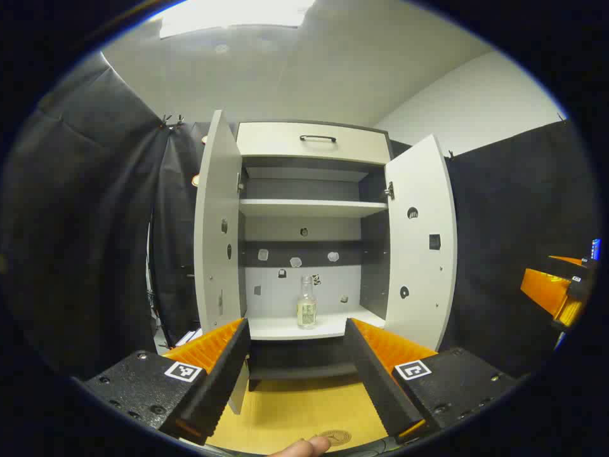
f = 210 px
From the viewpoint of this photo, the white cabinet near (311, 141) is 23 inches away.
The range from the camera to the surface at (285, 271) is 31 inches.
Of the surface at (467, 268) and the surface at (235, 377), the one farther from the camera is the surface at (467, 268).
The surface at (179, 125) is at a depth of 33 inches.
